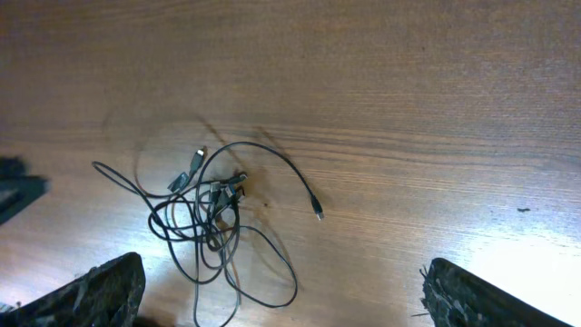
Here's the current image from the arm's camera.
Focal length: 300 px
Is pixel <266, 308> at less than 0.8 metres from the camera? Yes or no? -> Yes.
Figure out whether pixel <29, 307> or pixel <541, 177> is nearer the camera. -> Pixel <29, 307>.
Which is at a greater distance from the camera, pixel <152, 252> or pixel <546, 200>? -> Pixel <152, 252>.
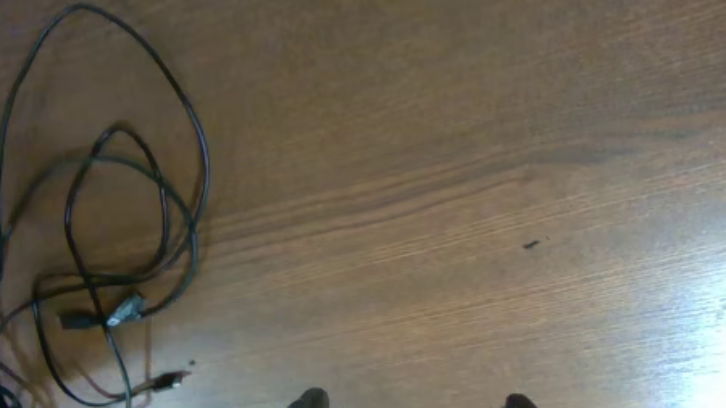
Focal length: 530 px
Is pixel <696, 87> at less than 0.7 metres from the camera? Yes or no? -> Yes.
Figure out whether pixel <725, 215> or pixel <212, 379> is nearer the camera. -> Pixel <725, 215>.
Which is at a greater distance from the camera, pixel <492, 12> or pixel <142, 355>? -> Pixel <142, 355>.
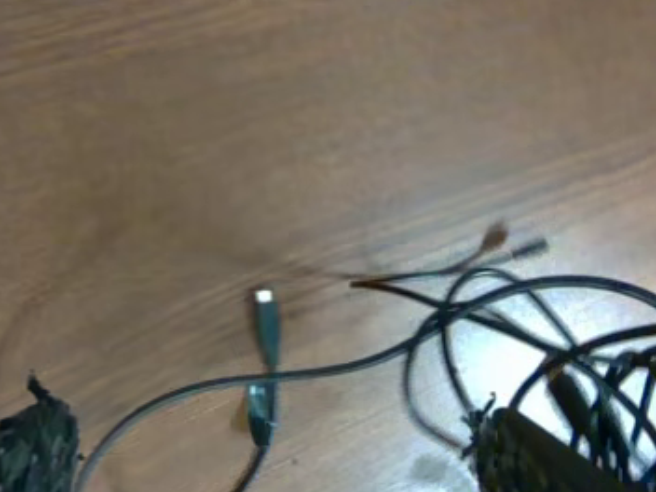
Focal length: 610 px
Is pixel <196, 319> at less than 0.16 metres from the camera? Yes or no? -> No.
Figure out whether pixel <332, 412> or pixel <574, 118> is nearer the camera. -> Pixel <332, 412>.
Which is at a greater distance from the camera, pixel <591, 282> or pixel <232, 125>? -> Pixel <591, 282>.
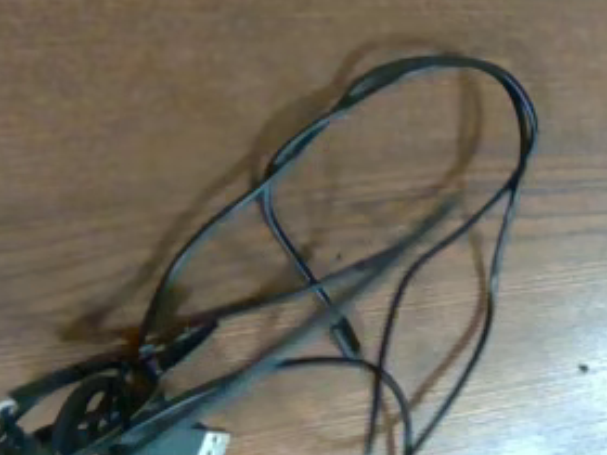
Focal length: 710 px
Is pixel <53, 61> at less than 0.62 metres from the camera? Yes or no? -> Yes.
